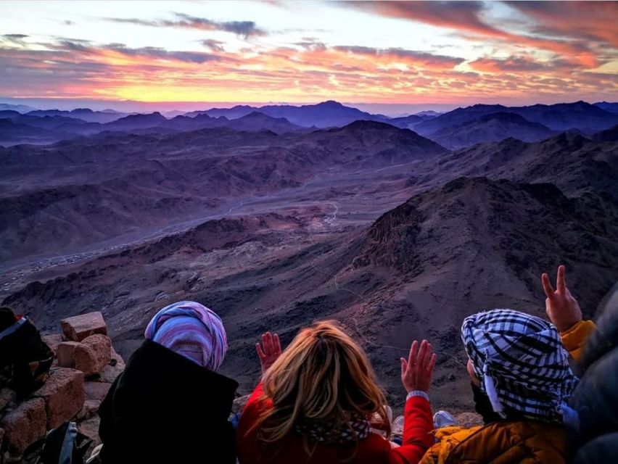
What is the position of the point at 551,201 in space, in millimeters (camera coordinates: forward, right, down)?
(16391, 8398, -1042)

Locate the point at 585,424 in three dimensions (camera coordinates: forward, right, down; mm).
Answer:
(1437, 839, 584)

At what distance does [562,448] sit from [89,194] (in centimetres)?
4382

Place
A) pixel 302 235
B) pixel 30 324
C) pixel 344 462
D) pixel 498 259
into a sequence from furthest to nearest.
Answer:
pixel 302 235 → pixel 498 259 → pixel 30 324 → pixel 344 462

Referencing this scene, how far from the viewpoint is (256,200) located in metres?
45.0

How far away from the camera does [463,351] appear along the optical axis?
8.70 meters

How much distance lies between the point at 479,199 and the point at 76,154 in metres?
66.1

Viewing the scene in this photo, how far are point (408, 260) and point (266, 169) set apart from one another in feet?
143

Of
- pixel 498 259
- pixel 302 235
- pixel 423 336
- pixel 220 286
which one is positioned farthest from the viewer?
pixel 302 235

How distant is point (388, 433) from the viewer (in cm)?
212

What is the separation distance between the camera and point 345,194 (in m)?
42.7

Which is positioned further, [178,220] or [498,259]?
[178,220]

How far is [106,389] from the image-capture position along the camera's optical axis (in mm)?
4891

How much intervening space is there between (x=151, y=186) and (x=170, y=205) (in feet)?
23.9

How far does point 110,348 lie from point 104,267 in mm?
19166

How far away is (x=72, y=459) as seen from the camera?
236 cm

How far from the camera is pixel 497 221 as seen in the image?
43.2 feet

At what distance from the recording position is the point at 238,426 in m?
2.04

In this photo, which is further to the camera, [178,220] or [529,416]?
[178,220]

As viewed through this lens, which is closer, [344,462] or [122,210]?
[344,462]

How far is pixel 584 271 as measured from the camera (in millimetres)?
12609

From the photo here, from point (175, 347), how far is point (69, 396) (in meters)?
2.58

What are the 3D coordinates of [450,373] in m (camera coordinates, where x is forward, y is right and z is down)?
(8.10, 2.41, 2.41)
